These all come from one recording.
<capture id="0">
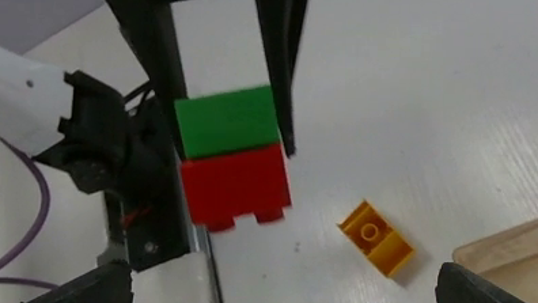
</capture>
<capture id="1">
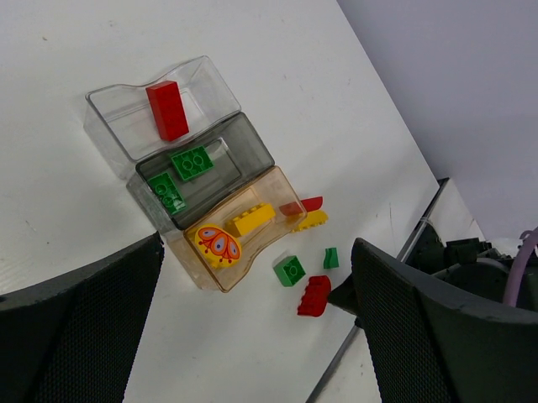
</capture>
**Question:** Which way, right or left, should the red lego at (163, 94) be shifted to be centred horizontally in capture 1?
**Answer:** right

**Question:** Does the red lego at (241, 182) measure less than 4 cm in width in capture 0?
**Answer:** Yes

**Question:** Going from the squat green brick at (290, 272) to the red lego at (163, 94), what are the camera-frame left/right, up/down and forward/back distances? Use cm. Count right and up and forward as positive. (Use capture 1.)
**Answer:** [-15.1, 22.2, -9.3]

